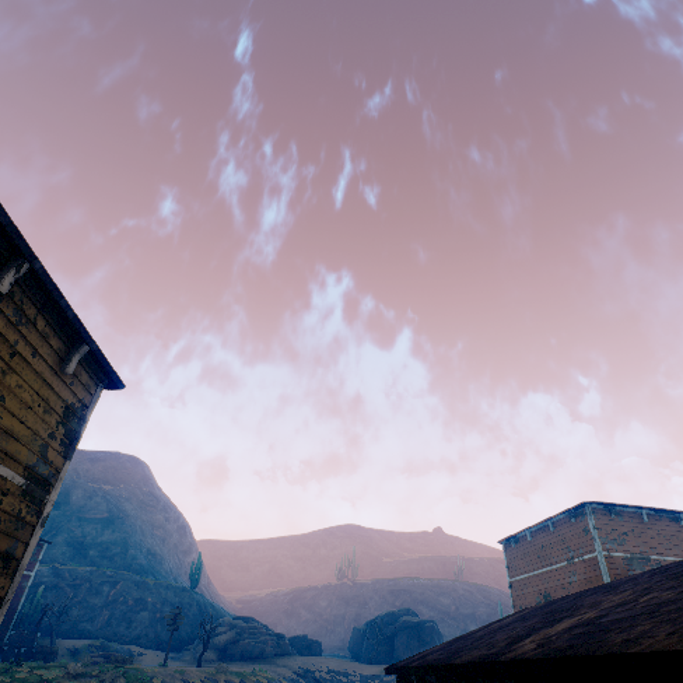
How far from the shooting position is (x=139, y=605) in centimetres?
4813

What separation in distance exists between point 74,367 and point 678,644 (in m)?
7.66

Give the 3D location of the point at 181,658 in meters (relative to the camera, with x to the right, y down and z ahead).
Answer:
(-14.05, 28.20, 41.73)

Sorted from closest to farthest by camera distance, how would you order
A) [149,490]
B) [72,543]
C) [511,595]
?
[511,595]
[72,543]
[149,490]

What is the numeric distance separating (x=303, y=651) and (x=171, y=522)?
36953mm

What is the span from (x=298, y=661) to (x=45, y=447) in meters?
44.4

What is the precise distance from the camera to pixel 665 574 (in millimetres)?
3764

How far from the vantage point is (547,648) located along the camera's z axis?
2.79 meters

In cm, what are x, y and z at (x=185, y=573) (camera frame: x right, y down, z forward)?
(-2332, 3509, 7078)

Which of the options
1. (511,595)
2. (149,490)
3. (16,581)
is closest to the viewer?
(16,581)

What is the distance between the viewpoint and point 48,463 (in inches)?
269

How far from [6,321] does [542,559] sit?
82.6 feet

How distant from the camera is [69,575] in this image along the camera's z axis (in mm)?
49772

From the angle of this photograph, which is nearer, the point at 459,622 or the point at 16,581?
the point at 16,581

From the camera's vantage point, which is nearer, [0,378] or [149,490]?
[0,378]

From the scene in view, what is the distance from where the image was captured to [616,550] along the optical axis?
19264mm

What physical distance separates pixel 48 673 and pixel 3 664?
3.33 metres

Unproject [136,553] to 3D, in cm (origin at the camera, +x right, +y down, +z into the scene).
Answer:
(-2637, 2754, 6111)

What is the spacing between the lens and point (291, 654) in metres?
44.3

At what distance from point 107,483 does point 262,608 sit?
1364 inches

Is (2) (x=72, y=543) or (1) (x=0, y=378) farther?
(2) (x=72, y=543)

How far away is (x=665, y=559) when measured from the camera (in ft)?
63.9

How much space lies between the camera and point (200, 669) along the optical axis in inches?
1168
